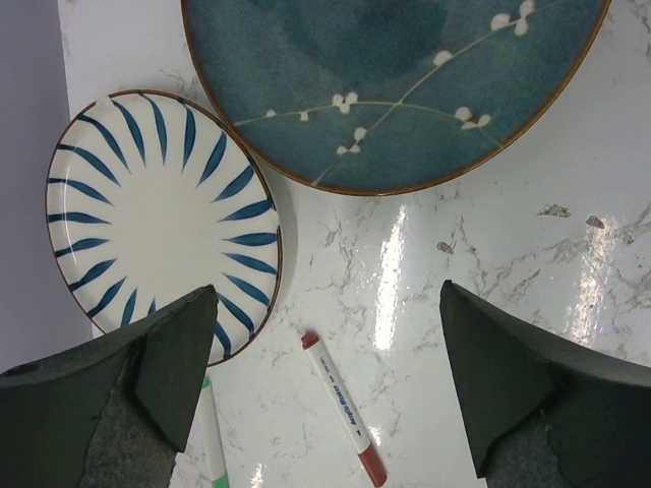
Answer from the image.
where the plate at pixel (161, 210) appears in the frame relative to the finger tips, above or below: above
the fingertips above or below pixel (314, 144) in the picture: below
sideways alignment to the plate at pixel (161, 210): 0.123 meters to the left
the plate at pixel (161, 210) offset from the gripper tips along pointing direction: 0.125 meters
